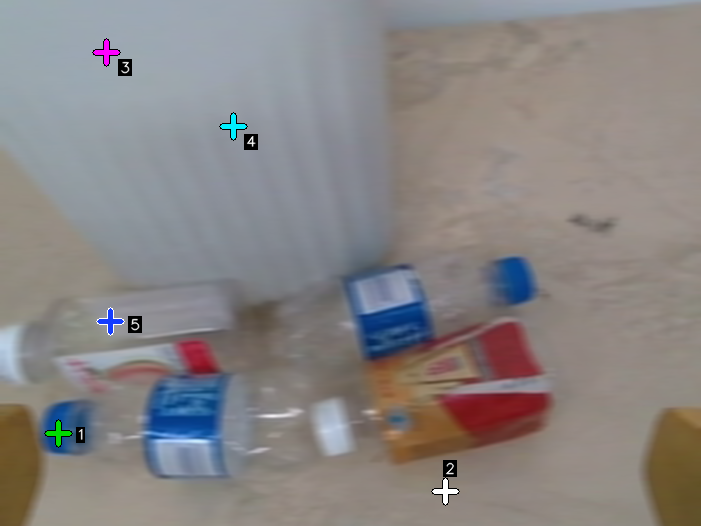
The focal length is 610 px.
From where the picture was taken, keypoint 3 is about 240 millimetres away.
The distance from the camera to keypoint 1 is 353 millimetres.
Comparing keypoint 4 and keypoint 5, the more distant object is keypoint 5.
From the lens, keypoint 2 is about 351 millimetres away.
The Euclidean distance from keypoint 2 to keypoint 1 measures 221 millimetres.
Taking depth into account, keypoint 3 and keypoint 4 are 65 millimetres apart.
